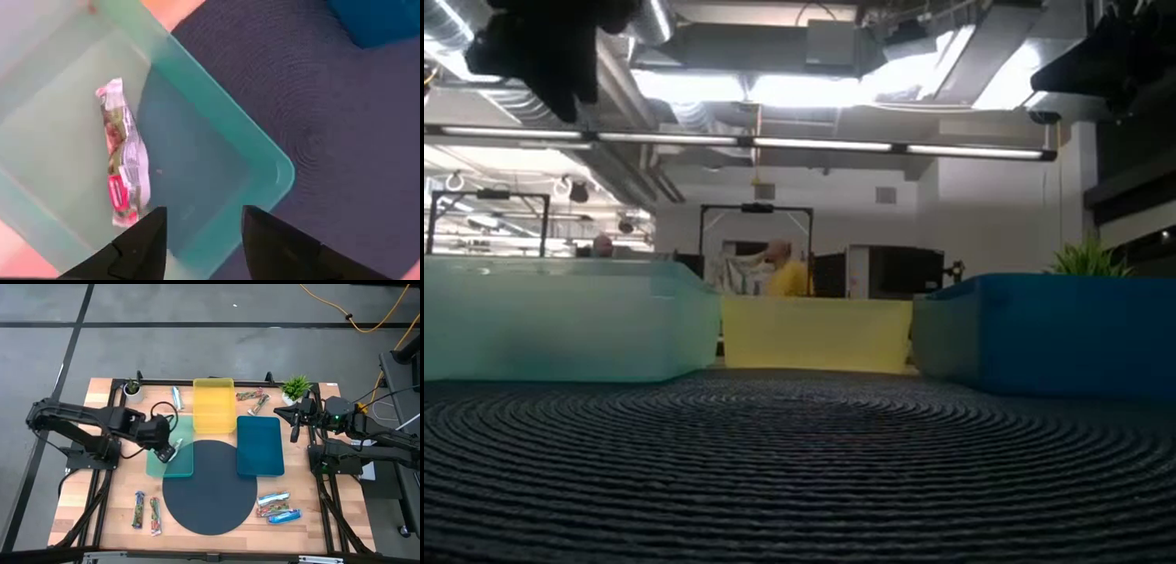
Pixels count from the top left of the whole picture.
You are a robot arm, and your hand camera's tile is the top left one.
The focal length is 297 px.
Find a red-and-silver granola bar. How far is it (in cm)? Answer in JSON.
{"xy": [121, 151], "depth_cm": 26.0}
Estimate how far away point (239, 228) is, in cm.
25.0
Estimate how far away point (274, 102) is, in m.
0.31
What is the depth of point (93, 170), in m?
0.28
